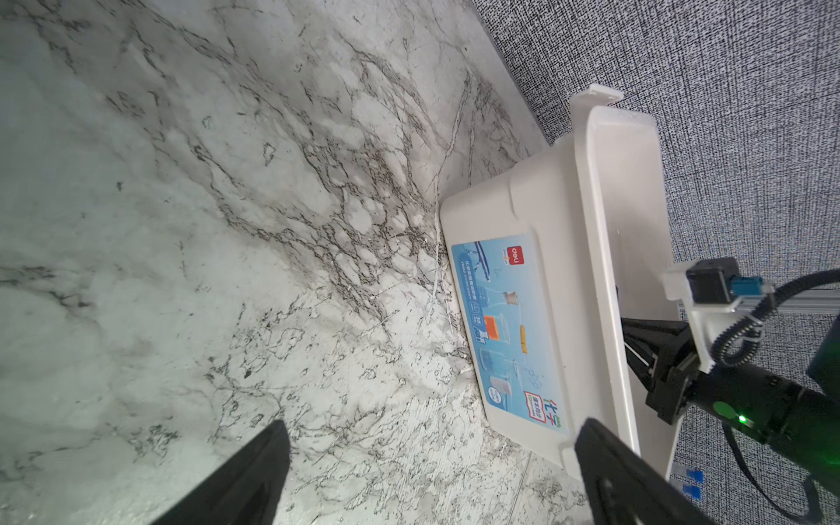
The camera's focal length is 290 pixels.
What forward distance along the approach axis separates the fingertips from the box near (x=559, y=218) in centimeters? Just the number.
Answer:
15.0
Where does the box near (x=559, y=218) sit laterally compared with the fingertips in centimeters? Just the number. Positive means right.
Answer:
+9.7
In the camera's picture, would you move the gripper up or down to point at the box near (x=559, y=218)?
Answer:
up
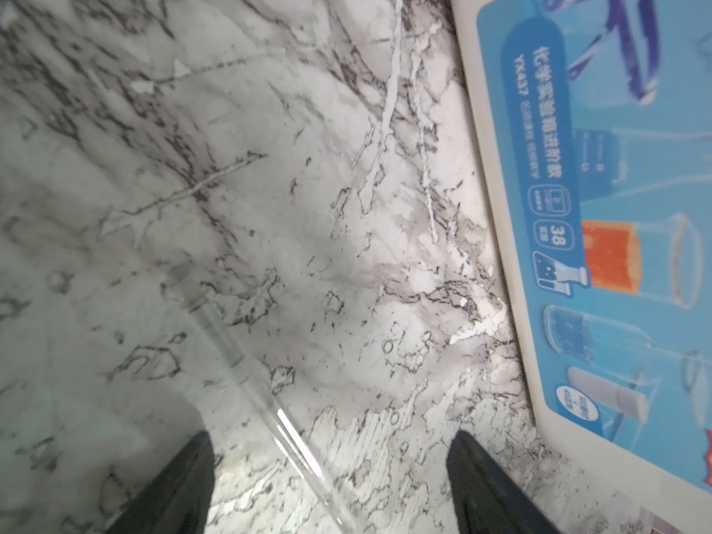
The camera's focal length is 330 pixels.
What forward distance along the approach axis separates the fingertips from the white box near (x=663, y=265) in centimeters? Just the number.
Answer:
3.0
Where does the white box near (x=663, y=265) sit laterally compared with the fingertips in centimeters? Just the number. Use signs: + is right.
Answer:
+10.5
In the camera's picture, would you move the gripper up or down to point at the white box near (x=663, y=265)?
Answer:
up
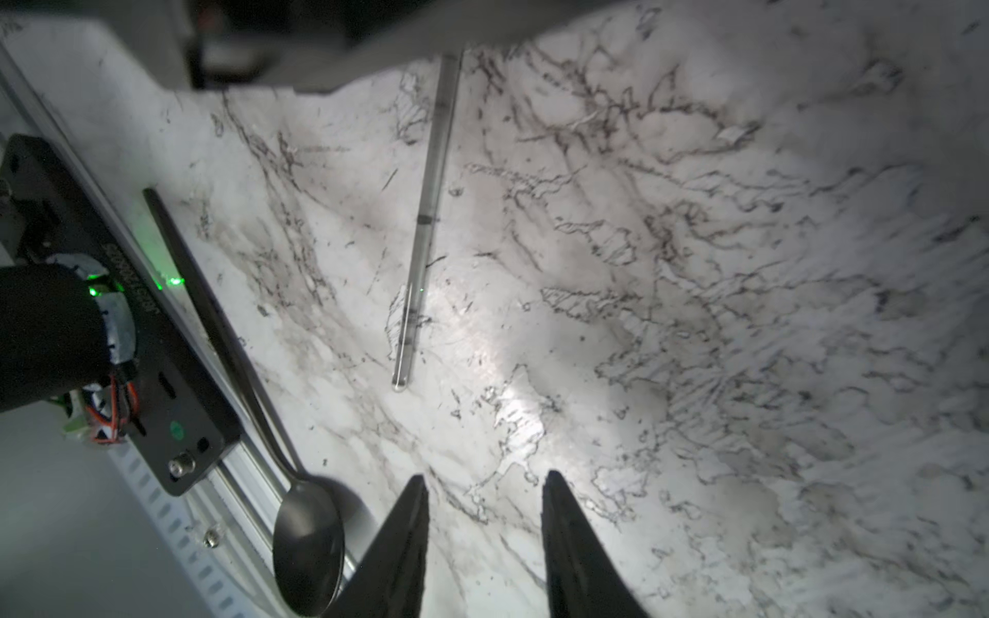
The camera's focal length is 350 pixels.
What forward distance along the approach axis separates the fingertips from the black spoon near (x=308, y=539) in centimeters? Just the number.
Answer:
3.8
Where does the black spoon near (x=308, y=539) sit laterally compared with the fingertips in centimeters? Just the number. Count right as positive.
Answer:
-8.0
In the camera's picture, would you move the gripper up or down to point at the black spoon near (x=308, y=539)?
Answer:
down
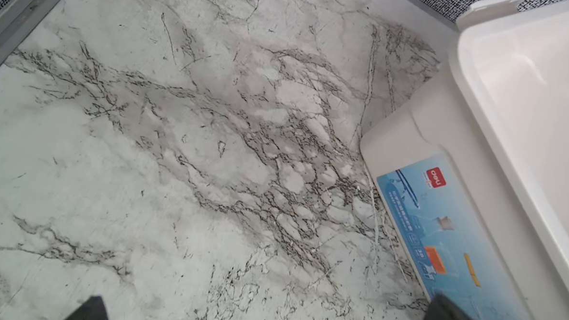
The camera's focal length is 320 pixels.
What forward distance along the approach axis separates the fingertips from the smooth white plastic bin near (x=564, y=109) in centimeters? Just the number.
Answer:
26.4
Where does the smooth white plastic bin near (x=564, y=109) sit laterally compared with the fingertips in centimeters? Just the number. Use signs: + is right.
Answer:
+33.6
